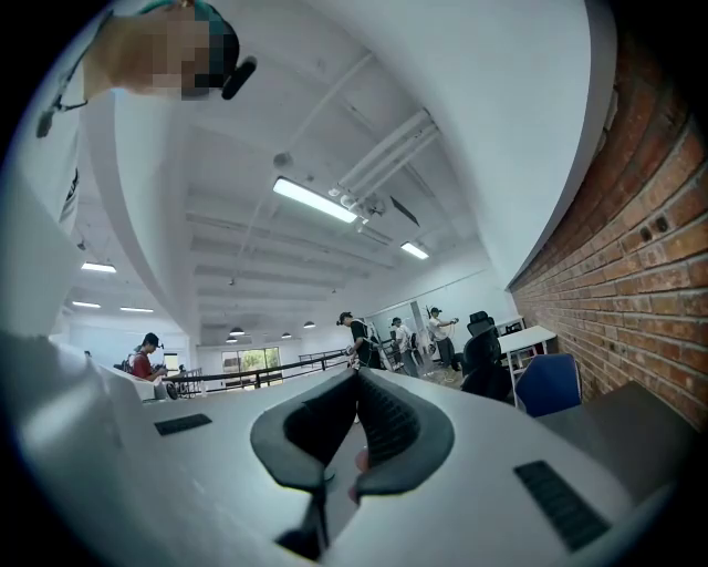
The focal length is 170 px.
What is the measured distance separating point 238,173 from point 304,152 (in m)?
0.964

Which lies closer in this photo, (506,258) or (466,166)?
(466,166)

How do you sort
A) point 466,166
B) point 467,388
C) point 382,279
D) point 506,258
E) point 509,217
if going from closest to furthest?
point 467,388
point 509,217
point 466,166
point 506,258
point 382,279

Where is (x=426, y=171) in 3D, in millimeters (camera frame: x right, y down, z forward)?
(956, -1657, 2031)

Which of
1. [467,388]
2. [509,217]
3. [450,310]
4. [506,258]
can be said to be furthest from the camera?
[450,310]

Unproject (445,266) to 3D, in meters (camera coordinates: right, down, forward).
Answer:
(2.607, -0.624, 4.767)

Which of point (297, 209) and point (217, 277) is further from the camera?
point (217, 277)

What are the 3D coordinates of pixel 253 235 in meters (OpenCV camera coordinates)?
(-1.991, -0.970, 2.784)

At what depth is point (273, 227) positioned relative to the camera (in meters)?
2.912

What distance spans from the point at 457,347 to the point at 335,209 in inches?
185.31

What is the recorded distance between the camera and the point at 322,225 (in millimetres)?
3241

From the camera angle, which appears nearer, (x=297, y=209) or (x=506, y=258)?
(x=506, y=258)

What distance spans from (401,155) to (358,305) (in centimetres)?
568.3

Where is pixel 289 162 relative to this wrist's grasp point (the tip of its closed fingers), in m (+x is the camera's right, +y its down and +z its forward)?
(-0.689, -1.288, 1.261)

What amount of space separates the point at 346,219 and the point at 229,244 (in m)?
2.640

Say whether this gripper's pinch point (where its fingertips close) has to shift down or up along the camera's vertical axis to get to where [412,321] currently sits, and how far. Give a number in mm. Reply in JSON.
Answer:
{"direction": "down", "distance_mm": 1126}

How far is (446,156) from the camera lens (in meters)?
1.759

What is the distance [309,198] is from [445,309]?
4.604 metres

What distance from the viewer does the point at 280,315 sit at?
20.351 feet

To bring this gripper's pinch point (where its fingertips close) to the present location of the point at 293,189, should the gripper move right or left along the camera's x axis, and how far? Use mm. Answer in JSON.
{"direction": "left", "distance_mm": 752}

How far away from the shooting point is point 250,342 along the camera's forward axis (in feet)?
17.970

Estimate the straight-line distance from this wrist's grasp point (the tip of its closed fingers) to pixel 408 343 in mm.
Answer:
3953

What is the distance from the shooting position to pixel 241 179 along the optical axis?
1.804 metres

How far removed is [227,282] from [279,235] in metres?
2.607

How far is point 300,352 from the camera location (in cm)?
579.2

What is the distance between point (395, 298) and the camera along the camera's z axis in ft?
19.533

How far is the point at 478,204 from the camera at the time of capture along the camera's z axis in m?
1.732
